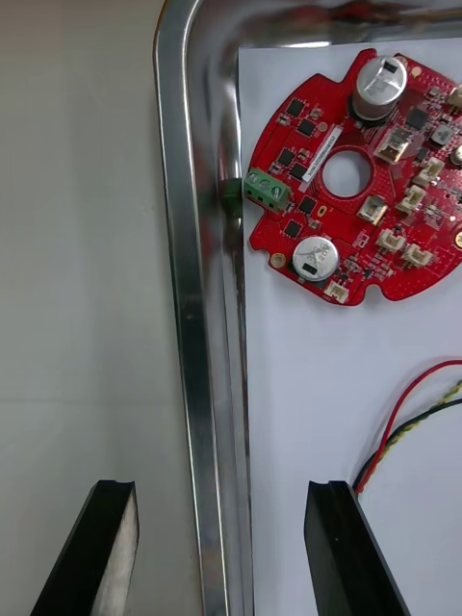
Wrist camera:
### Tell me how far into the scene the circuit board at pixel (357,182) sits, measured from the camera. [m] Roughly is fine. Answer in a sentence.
In camera coordinates, the circuit board at pixel (357,182) has a depth of 0.15 metres.

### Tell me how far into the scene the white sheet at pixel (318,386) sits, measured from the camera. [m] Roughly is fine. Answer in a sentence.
In camera coordinates, the white sheet at pixel (318,386) has a depth of 0.17 metres.

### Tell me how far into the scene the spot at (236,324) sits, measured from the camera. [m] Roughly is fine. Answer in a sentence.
In camera coordinates, the spot at (236,324) has a depth of 0.16 metres.

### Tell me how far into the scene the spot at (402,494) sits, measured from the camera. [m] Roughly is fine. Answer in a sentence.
In camera coordinates, the spot at (402,494) has a depth of 0.18 metres.

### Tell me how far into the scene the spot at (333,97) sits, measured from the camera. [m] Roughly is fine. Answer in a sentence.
In camera coordinates, the spot at (333,97) has a depth of 0.14 metres.

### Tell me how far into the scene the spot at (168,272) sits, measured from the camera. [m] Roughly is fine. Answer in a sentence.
In camera coordinates, the spot at (168,272) has a depth of 0.17 metres.

